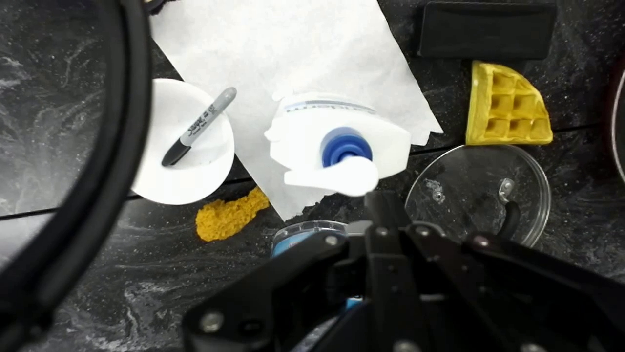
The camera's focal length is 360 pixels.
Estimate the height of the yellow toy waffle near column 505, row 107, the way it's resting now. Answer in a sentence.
The yellow toy waffle near column 505, row 107 rises 1.5 inches from the counter.

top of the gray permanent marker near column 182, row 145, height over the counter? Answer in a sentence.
The top of the gray permanent marker near column 182, row 145 is 2.9 inches above the counter.

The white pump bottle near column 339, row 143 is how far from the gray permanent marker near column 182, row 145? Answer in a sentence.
The straight-line distance between the gray permanent marker near column 182, row 145 and the white pump bottle near column 339, row 143 is 7.8 inches.

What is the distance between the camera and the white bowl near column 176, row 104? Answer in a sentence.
The depth at the white bowl near column 176, row 104 is 13.5 inches.

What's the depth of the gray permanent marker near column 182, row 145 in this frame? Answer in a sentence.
The depth at the gray permanent marker near column 182, row 145 is 13.6 inches.

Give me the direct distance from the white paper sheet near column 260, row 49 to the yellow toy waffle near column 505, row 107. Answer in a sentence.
A string stretched from the white paper sheet near column 260, row 49 to the yellow toy waffle near column 505, row 107 would measure 9.7 inches.

